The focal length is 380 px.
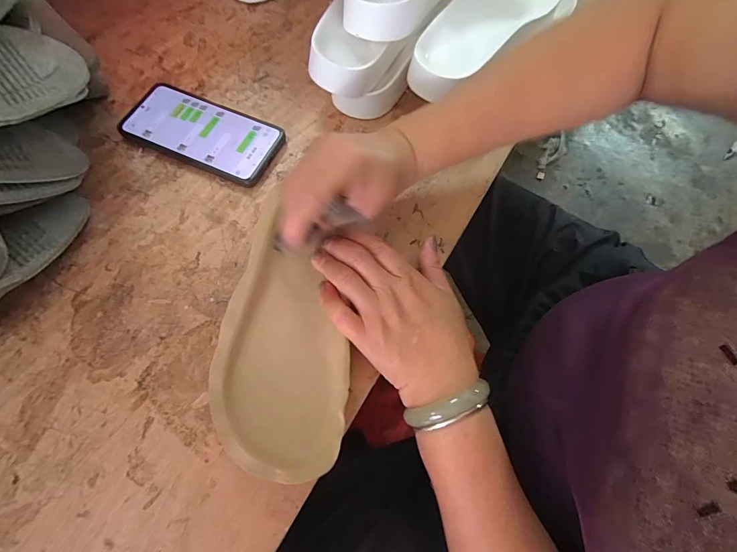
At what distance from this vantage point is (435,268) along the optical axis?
32.9cm

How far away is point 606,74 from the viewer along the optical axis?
28.7 cm

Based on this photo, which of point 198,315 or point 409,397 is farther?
point 198,315

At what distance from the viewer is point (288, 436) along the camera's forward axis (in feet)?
0.88

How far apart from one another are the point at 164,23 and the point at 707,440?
647 millimetres

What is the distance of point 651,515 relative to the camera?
0.17 m

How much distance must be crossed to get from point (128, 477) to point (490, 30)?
54.0 centimetres

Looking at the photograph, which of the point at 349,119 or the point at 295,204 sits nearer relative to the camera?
the point at 295,204

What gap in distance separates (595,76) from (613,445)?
0.26 m

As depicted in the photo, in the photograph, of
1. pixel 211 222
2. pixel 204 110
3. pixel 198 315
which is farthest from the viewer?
pixel 204 110

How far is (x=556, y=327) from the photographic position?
363 millimetres

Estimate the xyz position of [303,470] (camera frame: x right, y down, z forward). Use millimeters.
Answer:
(-44, 131, 253)

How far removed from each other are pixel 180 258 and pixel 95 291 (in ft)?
0.25

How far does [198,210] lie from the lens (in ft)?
1.22

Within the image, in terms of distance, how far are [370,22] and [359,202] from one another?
0.649 feet

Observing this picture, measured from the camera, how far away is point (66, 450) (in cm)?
28.4

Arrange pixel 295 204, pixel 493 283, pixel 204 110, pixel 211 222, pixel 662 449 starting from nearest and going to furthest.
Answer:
1. pixel 662 449
2. pixel 295 204
3. pixel 211 222
4. pixel 204 110
5. pixel 493 283

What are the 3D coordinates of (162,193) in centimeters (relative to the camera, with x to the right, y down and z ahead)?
(-20.7, -8.3, 37.8)

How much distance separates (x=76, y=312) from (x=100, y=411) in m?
0.09

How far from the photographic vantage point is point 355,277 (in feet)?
0.95

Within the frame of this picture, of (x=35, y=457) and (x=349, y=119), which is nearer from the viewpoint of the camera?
(x=35, y=457)

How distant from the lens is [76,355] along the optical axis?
1.025 ft

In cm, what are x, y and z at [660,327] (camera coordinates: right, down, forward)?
(15.0, 2.6, 19.3)
